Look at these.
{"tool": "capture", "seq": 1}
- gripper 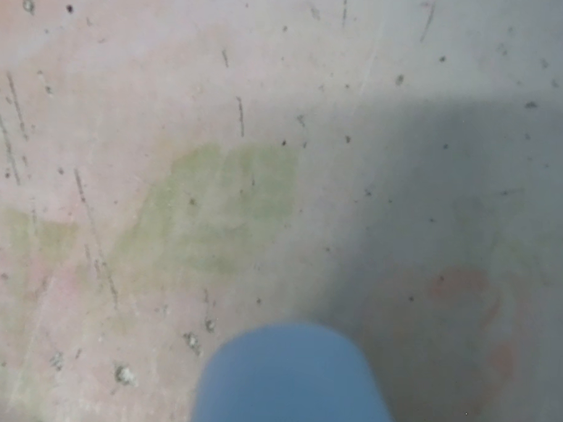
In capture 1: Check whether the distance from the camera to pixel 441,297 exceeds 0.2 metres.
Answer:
No.
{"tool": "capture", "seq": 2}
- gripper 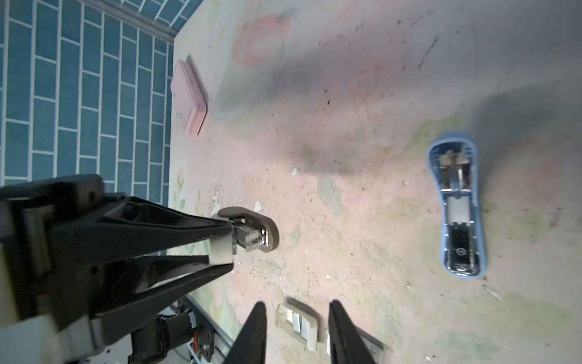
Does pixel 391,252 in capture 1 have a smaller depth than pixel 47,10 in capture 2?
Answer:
Yes.
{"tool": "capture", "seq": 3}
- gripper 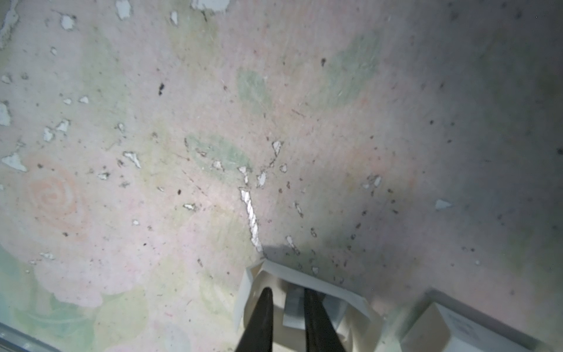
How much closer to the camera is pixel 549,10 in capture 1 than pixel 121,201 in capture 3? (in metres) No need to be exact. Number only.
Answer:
0.02
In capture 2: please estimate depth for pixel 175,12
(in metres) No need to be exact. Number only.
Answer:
0.65
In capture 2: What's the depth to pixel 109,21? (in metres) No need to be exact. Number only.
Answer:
0.64
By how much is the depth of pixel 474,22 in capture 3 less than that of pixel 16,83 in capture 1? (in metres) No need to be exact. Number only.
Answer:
0.03
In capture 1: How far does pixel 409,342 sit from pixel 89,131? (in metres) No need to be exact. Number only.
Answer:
0.09
